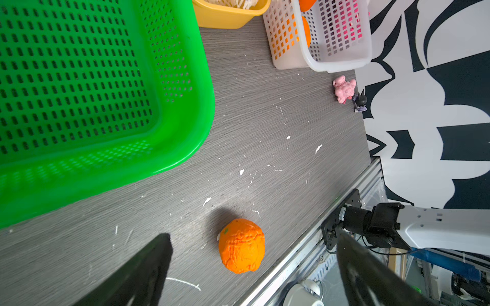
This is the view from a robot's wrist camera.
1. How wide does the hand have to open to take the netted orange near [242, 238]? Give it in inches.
roughly 2.6 inches
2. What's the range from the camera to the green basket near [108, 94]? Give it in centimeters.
roughly 19.9 centimeters
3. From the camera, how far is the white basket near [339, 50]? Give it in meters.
roughly 0.432 meters
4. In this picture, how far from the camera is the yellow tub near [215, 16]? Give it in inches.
roughly 9.5 inches
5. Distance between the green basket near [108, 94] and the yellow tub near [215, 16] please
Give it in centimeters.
roughly 17.0 centimeters
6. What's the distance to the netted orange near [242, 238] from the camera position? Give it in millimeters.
roughly 238 millimeters
